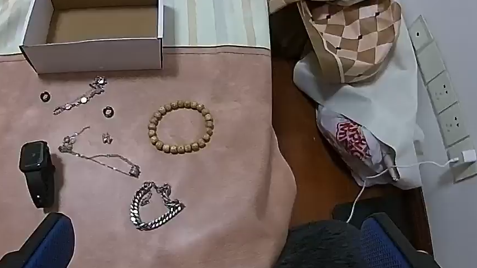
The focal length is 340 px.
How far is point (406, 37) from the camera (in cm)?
81.3
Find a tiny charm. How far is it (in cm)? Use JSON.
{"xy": [199, 108], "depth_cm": 43.1}
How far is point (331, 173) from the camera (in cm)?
89.3
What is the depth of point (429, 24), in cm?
74.7
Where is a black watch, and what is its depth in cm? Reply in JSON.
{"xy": [36, 165], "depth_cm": 33.2}
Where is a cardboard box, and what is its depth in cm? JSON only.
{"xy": [88, 22], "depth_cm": 46.5}
